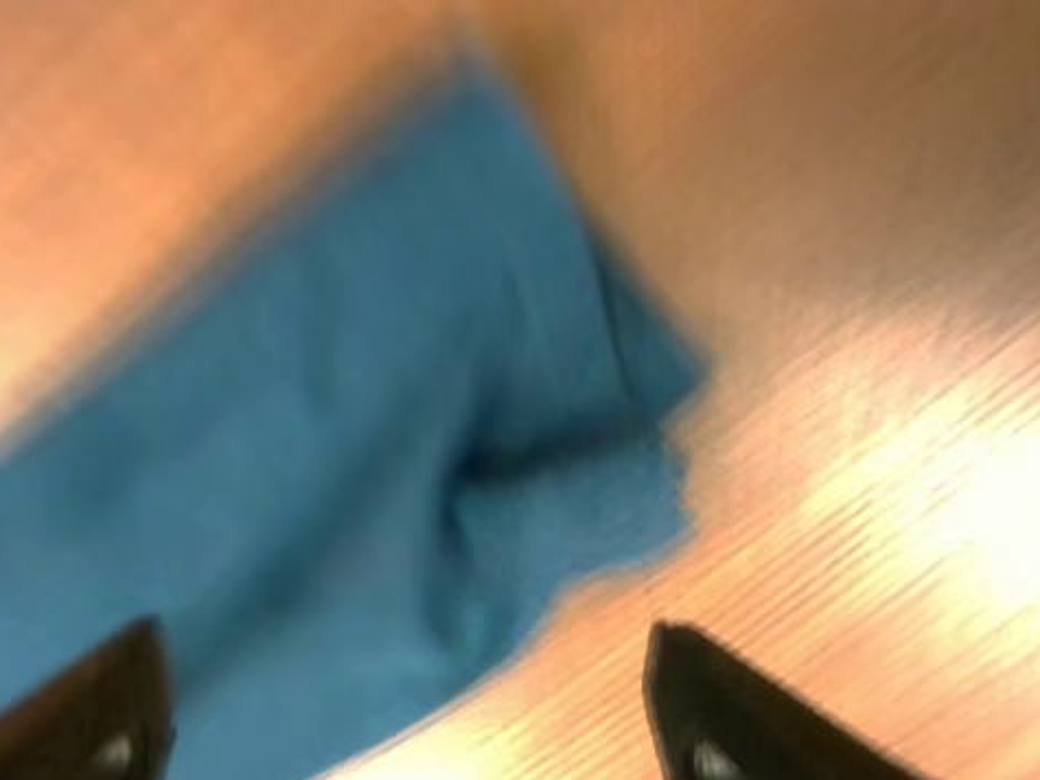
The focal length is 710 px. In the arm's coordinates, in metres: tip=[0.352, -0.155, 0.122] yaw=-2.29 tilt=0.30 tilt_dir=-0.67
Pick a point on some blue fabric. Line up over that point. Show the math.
Blue fabric: at (360, 459)
Going straight down, the gripper lands at: (432, 454)
Offset right in the picture ≈ -0.022 m
Offset up in the picture ≈ -0.002 m
Picture right, in the arm's axes = (cos(yaw), sin(yaw)) = (cos(-2.29), sin(-2.29)) = (-0.659, -0.752)
Picture up, in the arm's axes = (-sin(yaw), cos(yaw)) = (0.752, -0.659)
Move = offset right * picture right + offset up * picture up = -0.022 * (-0.659, -0.752) + (-0.002) * (0.752, -0.659) = (0.013, 0.018) m
Goal = tip + move = (0.352, -0.155) + (0.013, 0.018) = (0.365, -0.137) m
Distance to move = sqrt(0.013^2 + 0.018^2) = 0.022 m
Already lined up (within 0.02 m)? 0.022 >= 0.02, so no
